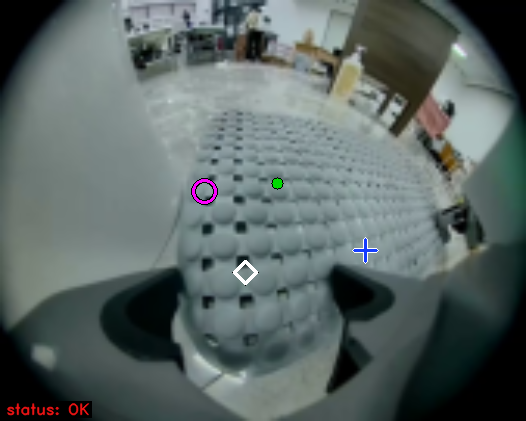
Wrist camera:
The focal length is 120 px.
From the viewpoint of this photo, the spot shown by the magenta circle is 12.8 centimeters away.
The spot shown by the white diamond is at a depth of 10.1 centimeters.
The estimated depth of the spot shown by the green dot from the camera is 11.6 centimeters.
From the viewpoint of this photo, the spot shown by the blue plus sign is 11.1 centimeters away.
